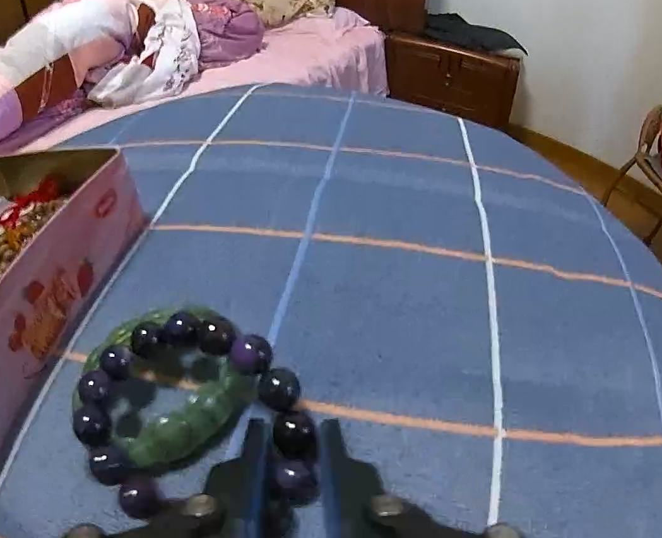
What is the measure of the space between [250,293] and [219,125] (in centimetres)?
17.5

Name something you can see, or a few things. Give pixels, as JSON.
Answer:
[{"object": "purple bead bracelet", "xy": [174, 401]}]

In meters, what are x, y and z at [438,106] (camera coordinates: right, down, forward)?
(0.449, -0.679, 1.462)

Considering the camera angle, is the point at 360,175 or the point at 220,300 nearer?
the point at 220,300

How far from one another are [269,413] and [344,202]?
0.127 meters

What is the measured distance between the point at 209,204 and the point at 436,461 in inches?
6.98

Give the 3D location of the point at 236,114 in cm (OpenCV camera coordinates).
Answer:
(-7.3, -12.9, 29.4)

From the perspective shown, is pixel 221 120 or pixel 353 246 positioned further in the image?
pixel 221 120

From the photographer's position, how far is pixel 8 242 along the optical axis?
0.544ft

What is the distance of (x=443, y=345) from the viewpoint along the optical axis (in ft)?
0.494

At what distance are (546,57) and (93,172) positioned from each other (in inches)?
76.73

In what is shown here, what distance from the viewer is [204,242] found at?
0.193 m

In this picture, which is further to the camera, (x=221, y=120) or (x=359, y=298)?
(x=221, y=120)

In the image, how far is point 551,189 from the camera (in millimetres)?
234

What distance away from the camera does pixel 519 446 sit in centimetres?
11.9

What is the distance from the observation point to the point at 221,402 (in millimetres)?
117

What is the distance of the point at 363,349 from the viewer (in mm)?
149

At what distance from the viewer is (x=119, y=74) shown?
769 mm
